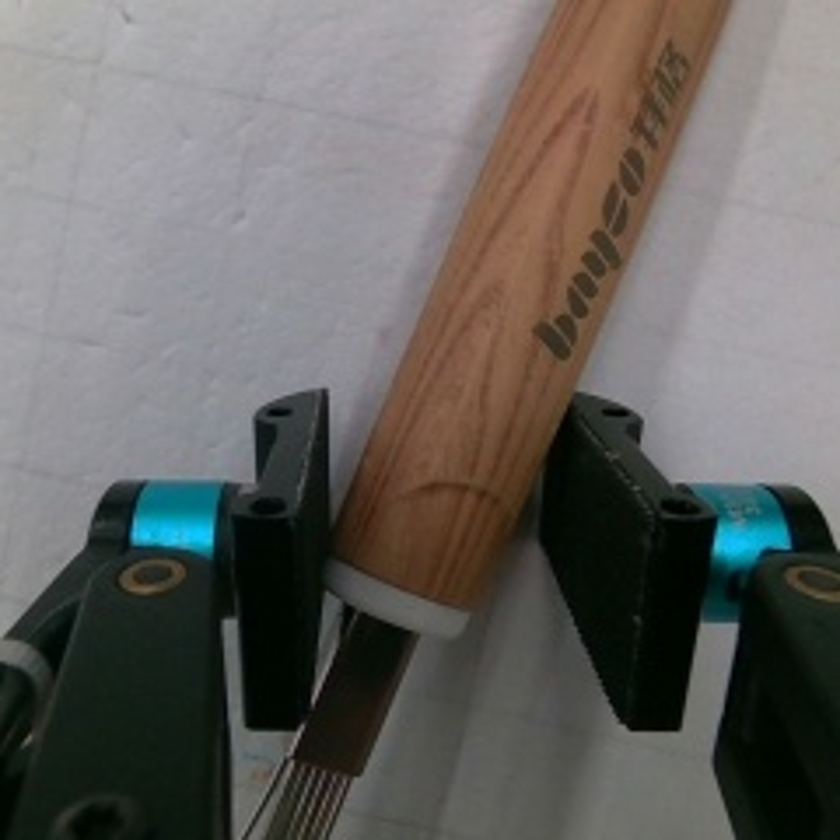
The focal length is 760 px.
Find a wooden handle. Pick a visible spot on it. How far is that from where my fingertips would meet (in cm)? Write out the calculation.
Where the fingertips would meet: at (432, 470), depth ≈ 11.4 cm
Wooden handle: at (600, 103), depth ≈ 9.1 cm
Forward = object depth − fingertip depth = 9.1 − 11.4 = -2.3 cm
Right of the fingertips ≈ 1.8 cm
Down from the fingertips ≈ -4.6 cm
Total distance = √(forward² + right² + down²) = √((-2.3)² + 1.8² + (-4.6)²) = 5.4 cm
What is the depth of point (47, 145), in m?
0.11
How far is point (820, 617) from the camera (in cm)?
6.2
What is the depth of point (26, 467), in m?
0.11
